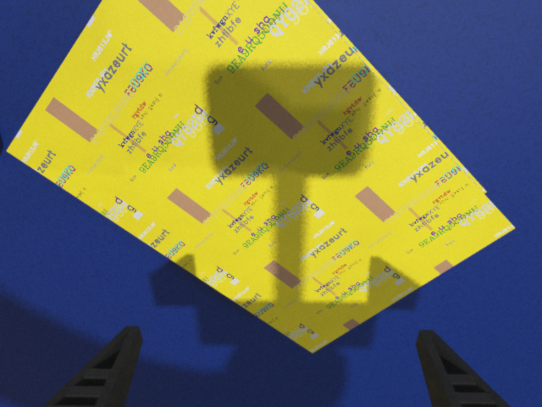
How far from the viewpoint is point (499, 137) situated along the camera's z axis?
0.213 metres

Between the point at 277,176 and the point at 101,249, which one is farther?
the point at 101,249

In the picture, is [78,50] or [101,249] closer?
[78,50]

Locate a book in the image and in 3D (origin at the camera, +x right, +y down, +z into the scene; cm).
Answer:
[257, 158], at (-0.6, -2.0, 18.5)

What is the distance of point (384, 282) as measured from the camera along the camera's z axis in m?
0.223

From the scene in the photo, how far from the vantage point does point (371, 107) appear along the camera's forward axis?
0.558 ft

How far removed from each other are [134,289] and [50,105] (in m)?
0.147

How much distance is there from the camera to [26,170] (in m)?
0.232

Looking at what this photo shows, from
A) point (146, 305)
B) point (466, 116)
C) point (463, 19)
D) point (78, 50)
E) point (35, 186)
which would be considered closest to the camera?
point (78, 50)

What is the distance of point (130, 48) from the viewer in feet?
0.526

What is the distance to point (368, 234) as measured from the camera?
20.6 centimetres

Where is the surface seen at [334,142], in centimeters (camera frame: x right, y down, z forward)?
(2.8, -2.7, 17.9)

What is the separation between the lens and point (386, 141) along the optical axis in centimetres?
17.8

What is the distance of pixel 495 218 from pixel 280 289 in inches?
4.53

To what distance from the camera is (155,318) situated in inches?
11.67

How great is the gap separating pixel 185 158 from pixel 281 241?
0.064 meters

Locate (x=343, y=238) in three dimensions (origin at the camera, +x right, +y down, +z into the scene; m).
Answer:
(0.037, 0.018, 0.208)

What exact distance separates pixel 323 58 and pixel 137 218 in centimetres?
11.7
